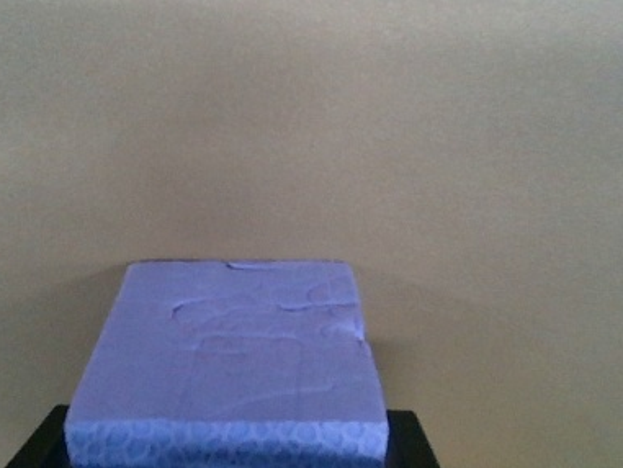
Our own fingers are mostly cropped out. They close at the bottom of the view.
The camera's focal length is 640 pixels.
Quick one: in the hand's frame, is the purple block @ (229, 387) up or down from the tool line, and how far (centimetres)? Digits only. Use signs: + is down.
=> -3.1
